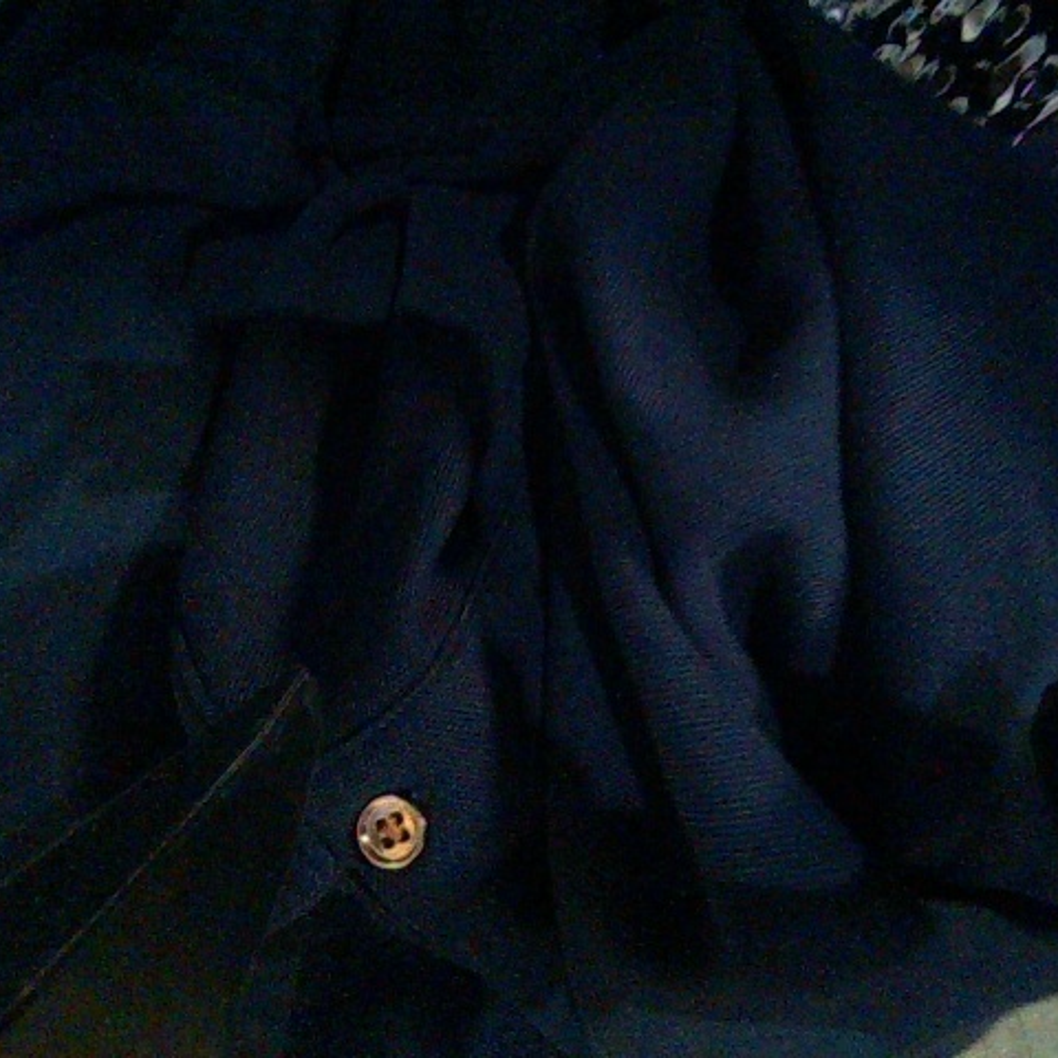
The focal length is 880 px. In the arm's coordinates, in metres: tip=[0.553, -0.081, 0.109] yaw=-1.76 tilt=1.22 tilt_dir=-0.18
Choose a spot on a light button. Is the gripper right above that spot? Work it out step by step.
Light button: at (393, 829)
Spot straight below the gripper: (672, 726)
Offset right in the picture ~ -0.035 m
Offset up in the picture ~ -0.007 m
Picture right, in the arm's axes = (cos(yaw), sin(yaw)) = (cos(-1.76), sin(-1.76)) = (-0.188, -0.982)
Picture up, in the arm's axes = (-sin(yaw), cos(yaw)) = (0.982, -0.188)
Move = offset right * picture right + offset up * picture up = -0.035 * (-0.188, -0.982) + (-0.007) * (0.982, -0.188) = (0.000, 0.036) m
Goal = tip + move = (0.553, -0.081) + (0.000, 0.036) = (0.553, -0.045) m
Distance to move = sqrt(0.000**2 + 0.036**2) = 0.036 m
Lined up (within 0.02 m)? 0.036 >= 0.02, so no
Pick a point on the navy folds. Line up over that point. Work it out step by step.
Navy folds: at (765, 488)
Spot straight below the gripper: (672, 726)
Offset right in the picture ~ 0.011 m
Offset up in the picture ~ 0.026 m
Picture right, in the arm's axes = (cos(yaw), sin(yaw)) = (cos(-1.76), sin(-1.76)) = (-0.188, -0.982)
Picture up, in the arm's axes = (-sin(yaw), cos(yaw)) = (0.982, -0.188)
Move = offset right * picture right + offset up * picture up = 0.011 * (-0.188, -0.982) + 0.026 * (0.982, -0.188) = (0.023, -0.016) m
Goal = tip + move = (0.553, -0.081) + (0.023, -0.016) = (0.576, -0.097) m
Distance to move = sqrt(0.023**2 + (-0.016)**2) = 0.028 m
Already lined up (within 0.02 m)? 0.028 >= 0.02, so no
